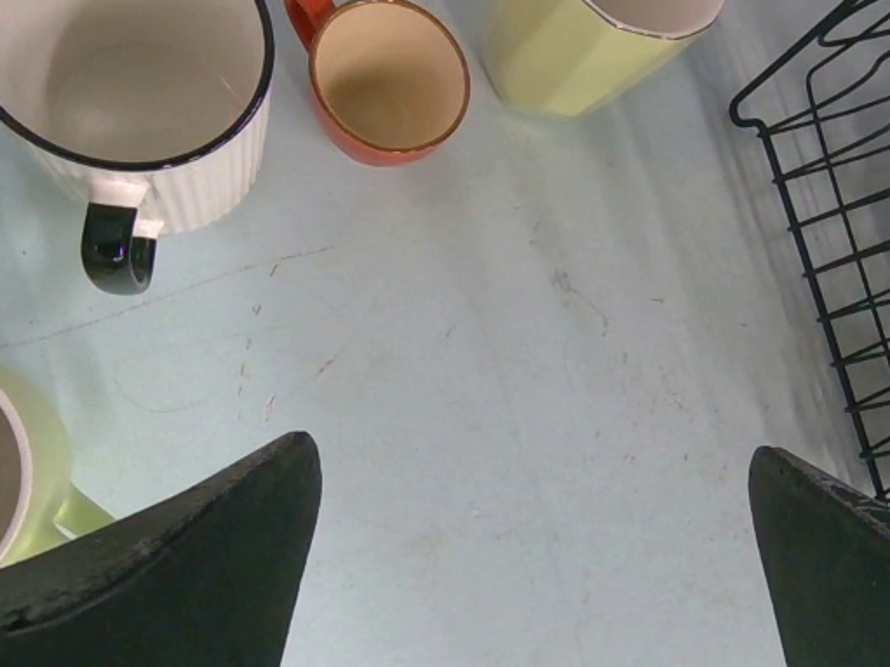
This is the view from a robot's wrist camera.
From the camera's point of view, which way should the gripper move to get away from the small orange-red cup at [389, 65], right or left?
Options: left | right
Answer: right
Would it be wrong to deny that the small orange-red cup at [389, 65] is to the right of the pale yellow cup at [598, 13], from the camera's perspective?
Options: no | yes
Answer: no
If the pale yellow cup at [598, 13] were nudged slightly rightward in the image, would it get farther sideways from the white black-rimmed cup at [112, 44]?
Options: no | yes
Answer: yes
